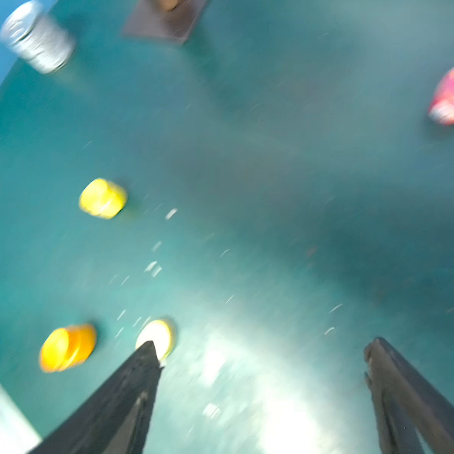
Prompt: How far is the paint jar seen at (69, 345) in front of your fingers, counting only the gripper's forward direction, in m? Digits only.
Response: 0.112

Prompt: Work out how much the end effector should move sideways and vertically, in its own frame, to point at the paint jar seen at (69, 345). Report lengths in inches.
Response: left by 7.7, down by 5.6

